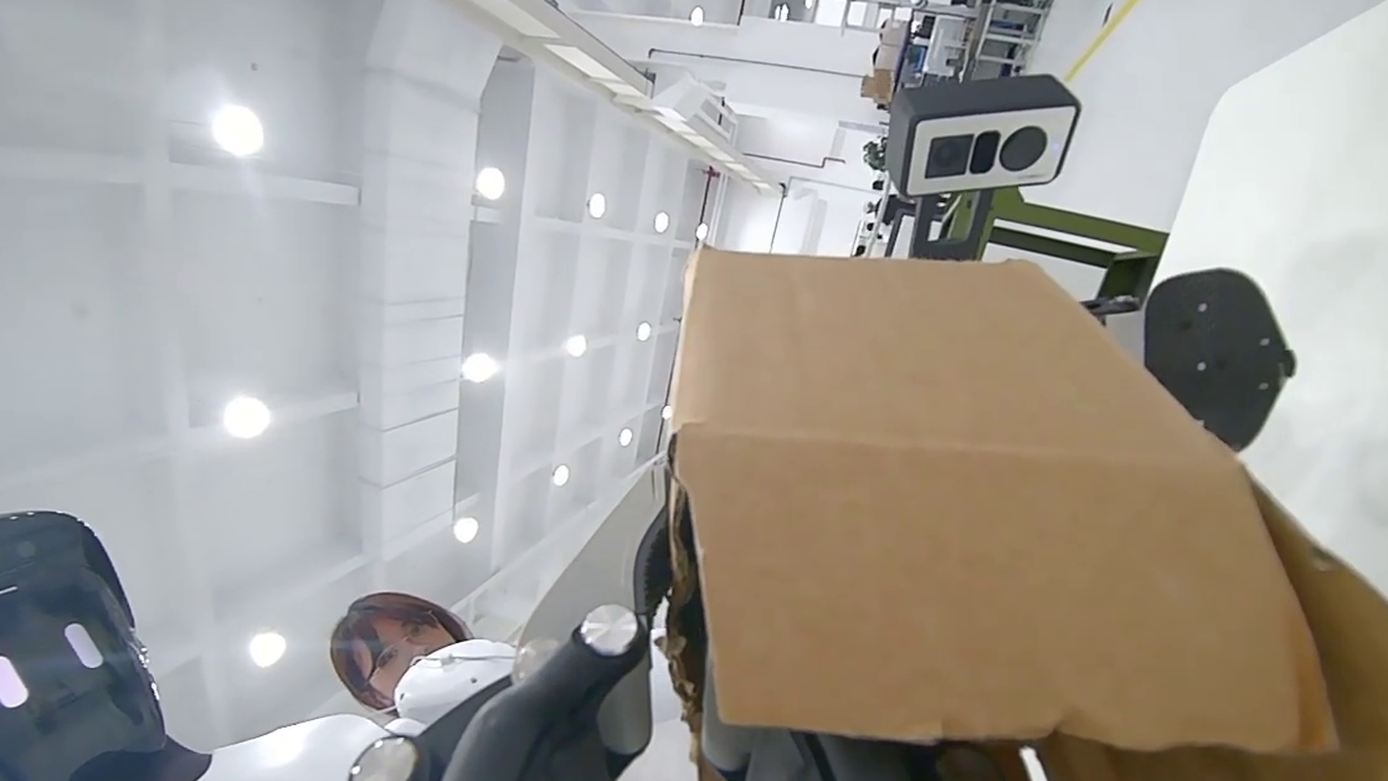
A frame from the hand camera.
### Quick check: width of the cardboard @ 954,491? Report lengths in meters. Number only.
0.076

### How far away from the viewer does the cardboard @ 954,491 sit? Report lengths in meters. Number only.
0.078

